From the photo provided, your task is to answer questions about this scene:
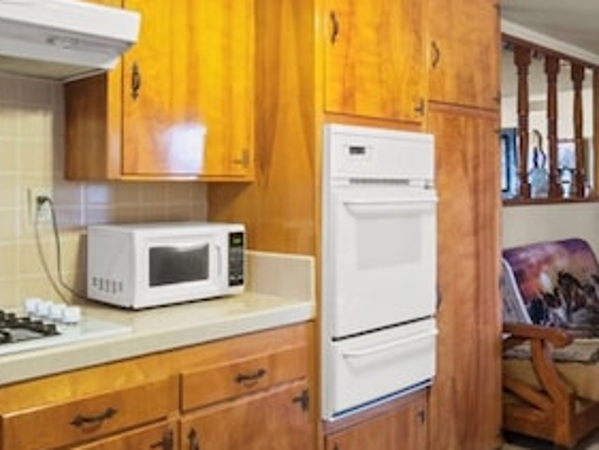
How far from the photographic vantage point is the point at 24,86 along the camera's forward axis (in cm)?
228

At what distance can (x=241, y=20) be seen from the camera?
244cm

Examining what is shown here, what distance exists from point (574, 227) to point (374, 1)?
3.39 m

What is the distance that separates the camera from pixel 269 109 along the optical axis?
243cm

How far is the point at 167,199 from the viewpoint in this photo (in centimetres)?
263

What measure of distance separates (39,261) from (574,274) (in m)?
3.51

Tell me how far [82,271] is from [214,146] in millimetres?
620

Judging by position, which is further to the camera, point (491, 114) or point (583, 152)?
point (583, 152)

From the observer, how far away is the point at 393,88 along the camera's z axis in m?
2.55

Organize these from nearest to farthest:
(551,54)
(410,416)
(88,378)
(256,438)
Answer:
(88,378)
(256,438)
(410,416)
(551,54)

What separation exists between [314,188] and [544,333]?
1.49m

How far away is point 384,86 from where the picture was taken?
2.51 m

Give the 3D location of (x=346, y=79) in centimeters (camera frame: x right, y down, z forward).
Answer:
(17, -51, 237)

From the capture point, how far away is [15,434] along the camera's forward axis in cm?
162

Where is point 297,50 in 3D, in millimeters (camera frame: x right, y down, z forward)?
(0, -604, 2338)

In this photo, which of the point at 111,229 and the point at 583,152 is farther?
the point at 583,152

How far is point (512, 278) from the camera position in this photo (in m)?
3.83

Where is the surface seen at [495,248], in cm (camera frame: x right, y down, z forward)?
(91, 11, 305)

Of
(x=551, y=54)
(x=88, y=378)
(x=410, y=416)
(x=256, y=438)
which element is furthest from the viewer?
(x=551, y=54)

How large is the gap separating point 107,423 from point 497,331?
1.93m

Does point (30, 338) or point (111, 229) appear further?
point (111, 229)

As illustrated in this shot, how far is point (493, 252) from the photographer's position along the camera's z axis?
3.04 meters

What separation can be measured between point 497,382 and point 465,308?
0.48m
